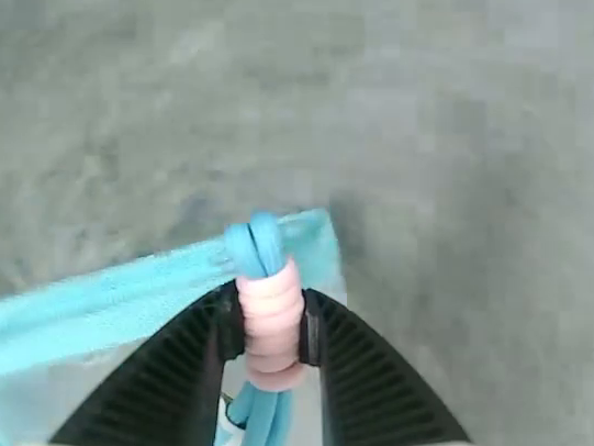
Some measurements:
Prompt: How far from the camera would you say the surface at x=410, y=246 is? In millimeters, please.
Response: 206 millimeters

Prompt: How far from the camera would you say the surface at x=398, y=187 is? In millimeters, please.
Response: 198 millimeters

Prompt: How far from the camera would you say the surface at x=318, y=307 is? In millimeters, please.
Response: 130 millimeters

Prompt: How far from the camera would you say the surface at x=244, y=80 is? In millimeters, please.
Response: 176 millimeters

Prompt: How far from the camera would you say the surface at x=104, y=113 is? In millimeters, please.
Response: 172 millimeters

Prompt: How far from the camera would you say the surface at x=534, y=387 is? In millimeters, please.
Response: 239 millimeters

